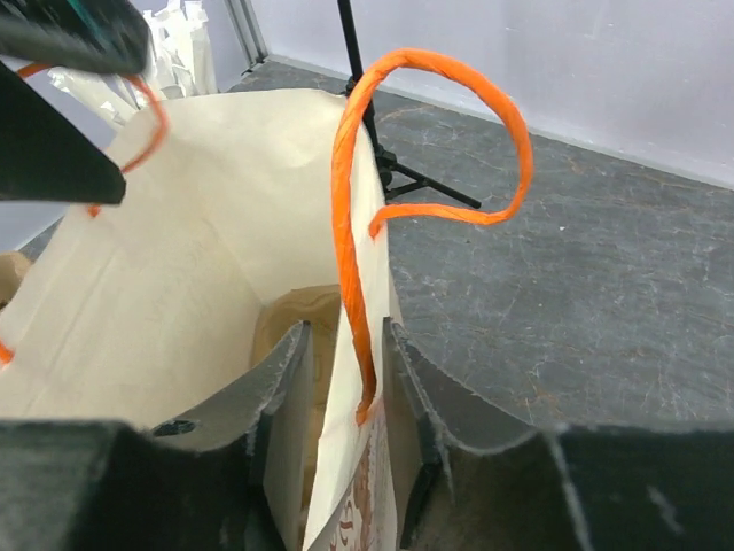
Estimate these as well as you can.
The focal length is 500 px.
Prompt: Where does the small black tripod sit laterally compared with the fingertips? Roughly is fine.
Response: That's 56 mm to the right.

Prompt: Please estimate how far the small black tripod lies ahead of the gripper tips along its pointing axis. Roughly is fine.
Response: 373 mm along the approach axis.

